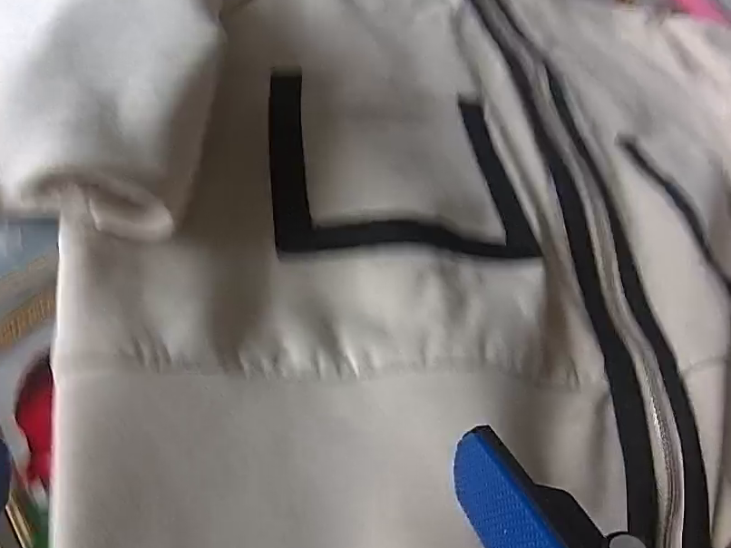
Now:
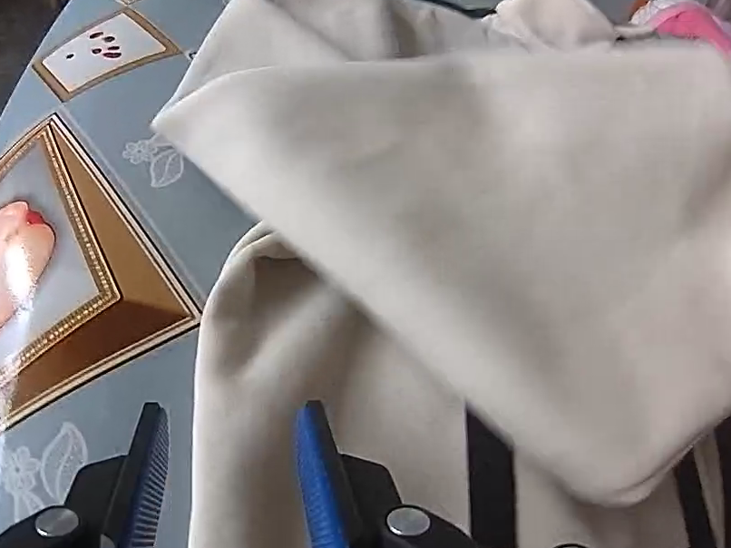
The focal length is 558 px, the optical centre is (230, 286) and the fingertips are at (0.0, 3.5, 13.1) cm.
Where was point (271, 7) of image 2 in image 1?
out of view
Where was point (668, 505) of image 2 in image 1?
[477, 200]
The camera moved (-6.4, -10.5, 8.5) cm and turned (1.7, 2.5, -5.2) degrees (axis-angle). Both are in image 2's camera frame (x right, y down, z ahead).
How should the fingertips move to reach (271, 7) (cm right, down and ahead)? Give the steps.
In image 1: out of view, so can't triangulate
Depth by eye ≈ 27.0 cm
Right of the camera ≈ 2.2 cm
Down from the camera ≈ -14.8 cm
Offset = (right, down, depth) - fingertips = (2.2, -14.8, 27.0) - (0.0, 3.5, 13.1) = (2.2, -18.3, 13.9) cm
Between the fingers? no
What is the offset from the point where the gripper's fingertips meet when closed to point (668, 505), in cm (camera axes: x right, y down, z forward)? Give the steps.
In image 1: (477, 200)
Lens distortion: too large to triangulate
Depth by eye ≈ 15.1 cm
Right of the camera ≈ 16.7 cm
Down from the camera ≈ 8.4 cm
Offset = (right, down, depth) - fingertips = (16.7, 8.4, 15.1) - (0.0, 3.5, 13.1) = (16.7, 4.9, 2.0) cm
Between the fingers? no
